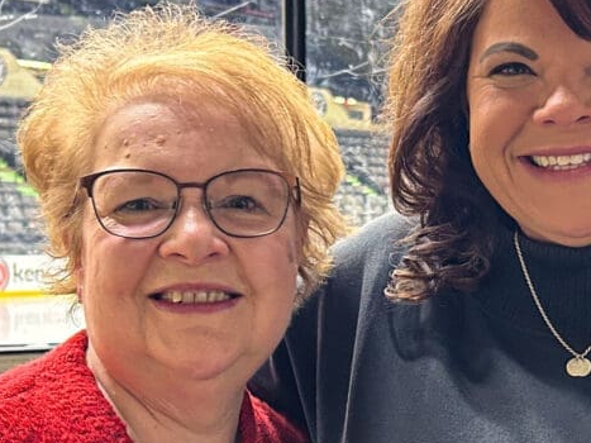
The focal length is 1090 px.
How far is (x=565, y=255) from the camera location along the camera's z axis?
132 cm

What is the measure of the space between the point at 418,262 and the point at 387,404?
0.66 ft

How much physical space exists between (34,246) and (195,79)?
2621 millimetres

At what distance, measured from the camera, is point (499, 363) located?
1.29 metres

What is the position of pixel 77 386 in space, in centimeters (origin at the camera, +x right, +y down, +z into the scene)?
(-24, 18, 119)

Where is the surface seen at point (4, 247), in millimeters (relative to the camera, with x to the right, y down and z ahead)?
(-967, 92, 3720)

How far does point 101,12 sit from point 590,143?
9.93 feet

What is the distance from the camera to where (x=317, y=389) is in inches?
55.6

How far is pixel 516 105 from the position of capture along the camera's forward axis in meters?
1.28

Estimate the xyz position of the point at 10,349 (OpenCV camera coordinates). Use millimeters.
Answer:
(-933, 426, 3631)

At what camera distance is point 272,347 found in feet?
4.10

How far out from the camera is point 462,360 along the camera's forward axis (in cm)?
131

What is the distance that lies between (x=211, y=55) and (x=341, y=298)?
1.29 feet

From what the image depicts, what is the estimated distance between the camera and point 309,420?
1430mm

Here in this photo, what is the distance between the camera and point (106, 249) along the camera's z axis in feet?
3.84

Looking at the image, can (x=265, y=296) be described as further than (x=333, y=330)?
No

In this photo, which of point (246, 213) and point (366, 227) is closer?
point (246, 213)

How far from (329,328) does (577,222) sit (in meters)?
0.36

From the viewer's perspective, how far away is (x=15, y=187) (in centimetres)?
370

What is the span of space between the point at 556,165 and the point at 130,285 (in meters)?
0.51
